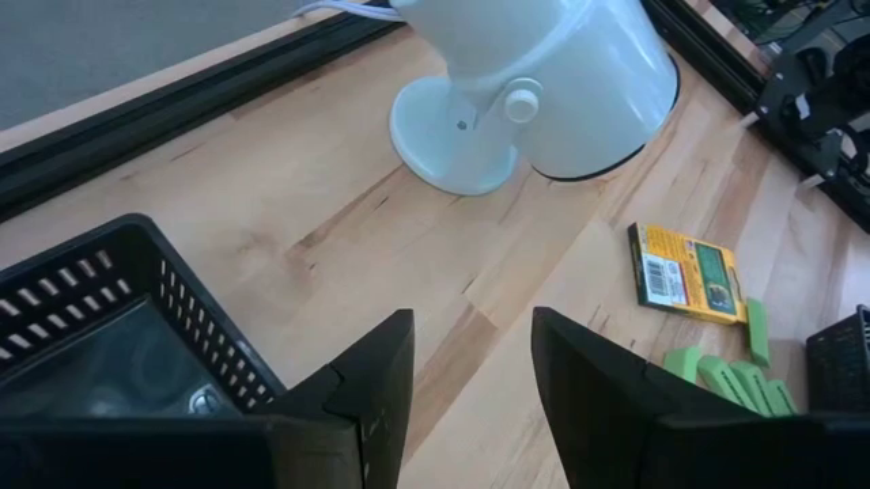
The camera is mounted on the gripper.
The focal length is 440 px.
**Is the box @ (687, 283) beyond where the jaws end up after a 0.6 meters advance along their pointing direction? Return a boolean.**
False

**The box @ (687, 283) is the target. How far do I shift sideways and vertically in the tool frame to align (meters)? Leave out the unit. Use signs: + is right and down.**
[+0.196, +0.095]

